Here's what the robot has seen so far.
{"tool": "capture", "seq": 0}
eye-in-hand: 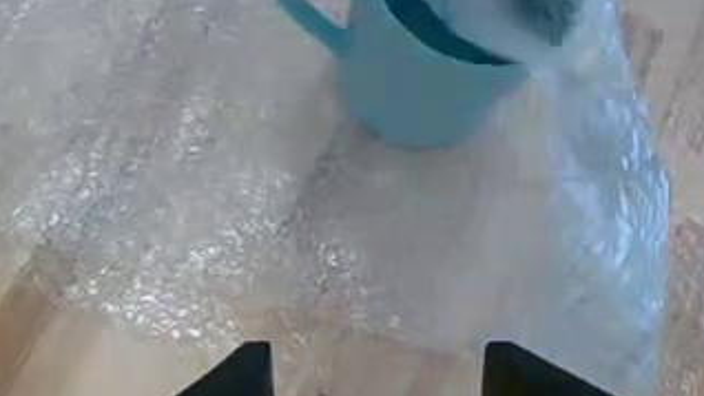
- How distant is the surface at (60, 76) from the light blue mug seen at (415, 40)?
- 6.8in
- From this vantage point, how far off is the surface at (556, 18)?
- 10.4in
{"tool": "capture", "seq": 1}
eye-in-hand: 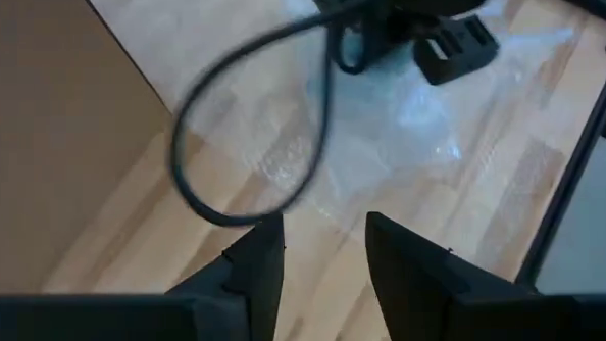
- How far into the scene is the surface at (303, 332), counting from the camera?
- 13.7in
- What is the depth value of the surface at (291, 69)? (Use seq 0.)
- 14.3in
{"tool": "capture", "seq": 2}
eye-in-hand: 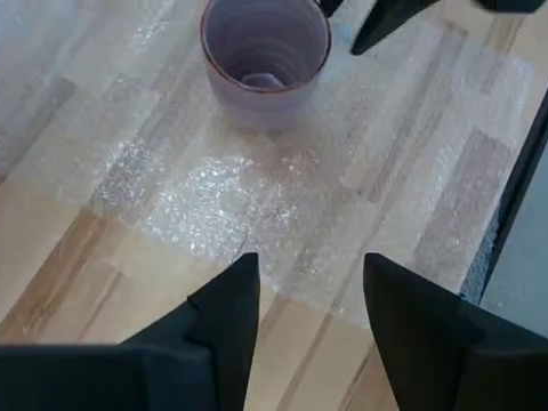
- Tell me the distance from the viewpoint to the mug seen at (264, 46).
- 12.3in
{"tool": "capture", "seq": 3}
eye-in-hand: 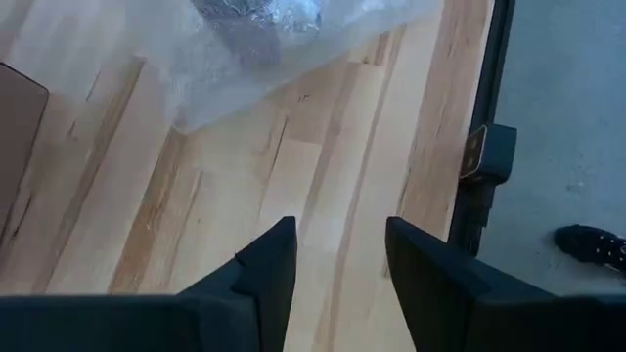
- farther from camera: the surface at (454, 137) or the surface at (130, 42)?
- the surface at (130, 42)
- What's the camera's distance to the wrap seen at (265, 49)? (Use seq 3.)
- 14.5in
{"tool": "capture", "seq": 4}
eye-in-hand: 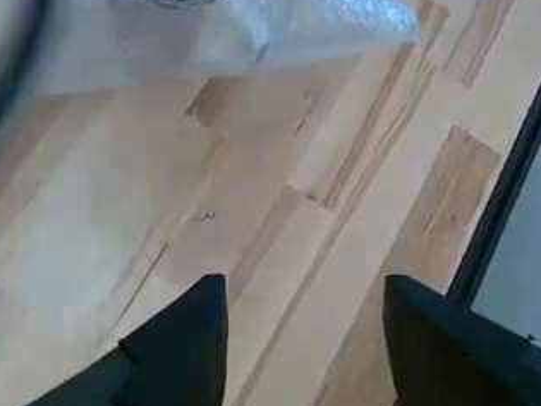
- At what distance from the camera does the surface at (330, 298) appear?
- 14.9in
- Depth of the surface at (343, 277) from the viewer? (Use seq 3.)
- 11.8in
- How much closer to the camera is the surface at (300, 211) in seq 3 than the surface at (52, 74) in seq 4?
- 2.4in
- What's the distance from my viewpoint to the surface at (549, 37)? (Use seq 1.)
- 18.0in
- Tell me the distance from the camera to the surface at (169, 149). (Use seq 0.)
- 13.3in
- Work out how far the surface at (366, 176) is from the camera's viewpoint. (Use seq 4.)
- 16.1in
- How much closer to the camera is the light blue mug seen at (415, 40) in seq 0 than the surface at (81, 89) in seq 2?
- 2.2in
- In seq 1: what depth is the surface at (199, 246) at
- 14.5in
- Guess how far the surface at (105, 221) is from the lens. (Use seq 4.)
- 14.2in
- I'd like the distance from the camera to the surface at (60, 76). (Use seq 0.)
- 13.4in
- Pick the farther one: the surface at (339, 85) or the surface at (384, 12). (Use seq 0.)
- the surface at (339, 85)
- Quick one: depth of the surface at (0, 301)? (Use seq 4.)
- 13.2in
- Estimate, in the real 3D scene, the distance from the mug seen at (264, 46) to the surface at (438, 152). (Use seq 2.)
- 7.3in
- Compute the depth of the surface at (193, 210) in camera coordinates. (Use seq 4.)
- 14.8in
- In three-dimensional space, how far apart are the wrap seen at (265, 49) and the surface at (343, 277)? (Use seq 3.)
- 10.5in
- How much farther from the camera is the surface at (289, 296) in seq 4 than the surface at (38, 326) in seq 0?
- 2.8in
